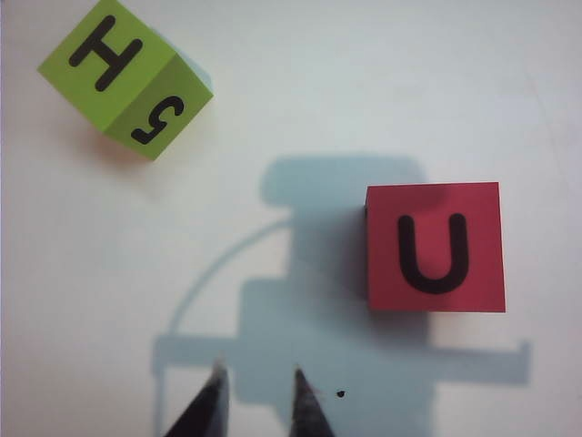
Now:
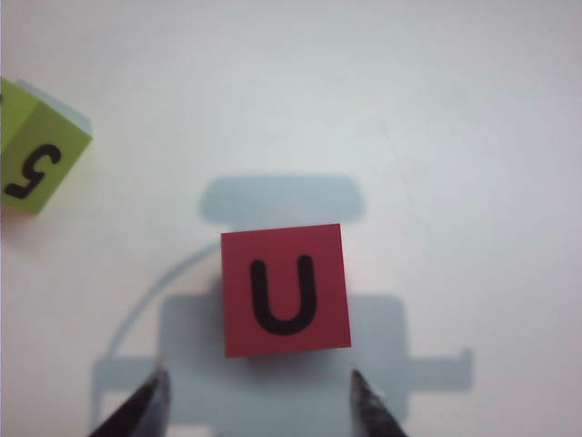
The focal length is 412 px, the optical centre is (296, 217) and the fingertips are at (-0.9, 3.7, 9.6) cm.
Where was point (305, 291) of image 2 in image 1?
[456, 251]
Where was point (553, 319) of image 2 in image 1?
out of view
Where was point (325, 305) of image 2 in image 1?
[478, 266]
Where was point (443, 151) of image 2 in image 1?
out of view
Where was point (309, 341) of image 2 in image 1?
[460, 302]
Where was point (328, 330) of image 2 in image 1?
[481, 292]
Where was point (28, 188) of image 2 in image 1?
[151, 135]
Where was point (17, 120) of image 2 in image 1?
[152, 69]
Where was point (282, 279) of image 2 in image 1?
[432, 237]
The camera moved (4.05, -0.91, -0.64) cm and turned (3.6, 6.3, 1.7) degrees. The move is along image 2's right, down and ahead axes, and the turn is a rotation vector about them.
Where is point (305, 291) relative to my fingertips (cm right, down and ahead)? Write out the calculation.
Same point in image 1: (456, 251)
Lens distortion: small
With the camera's turn undone = (456, 251) rotated by (-3.6, -6.3, -1.7) degrees = (408, 272)
Shift in x = 408 − 305 = 103 px
Pixels from centre = 408 − 296 = 112 px
Depth = (focal length × move right − pixels from centre × move ahead) ÷ shift = (412 × 4.05 − 112 × (-0.64)) ÷ 103 = (1668.6 − (-71.68)) ÷ 103 = 1740.28 ÷ 103 = 16.9 cm
Right of the camera = (x − centre x) × depth ÷ focal length = (305 − 296) × 16.9 ÷ 412 = 0.4 cm
Down from the camera = (y − centre y) × depth ÷ focal length = (291 − 217) × 16.9 ÷ 412 = 3.0 cm
Offset = (right, down, depth) − fingertips = (0.4, 3.0, 16.9) − (-0.9, 3.7, 9.6) = (1.3, -0.7, 7.3) cm
If I closed now, would that point be between the fingertips? no
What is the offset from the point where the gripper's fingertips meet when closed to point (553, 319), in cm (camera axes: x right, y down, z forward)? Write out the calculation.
Same point in image 1: out of view, so can't triangulate
Estimated depth ≈ 21.7 cm
Right of the camera ≈ 13.4 cm
Down from the camera ≈ 5.3 cm
Offset = (right, down, depth) − fingertips = (13.4, 5.3, 21.7) − (-0.9, 3.7, 9.6) = (14.3, 1.6, 12.1) cm
If I closed now, would that point be between the fingertips? no
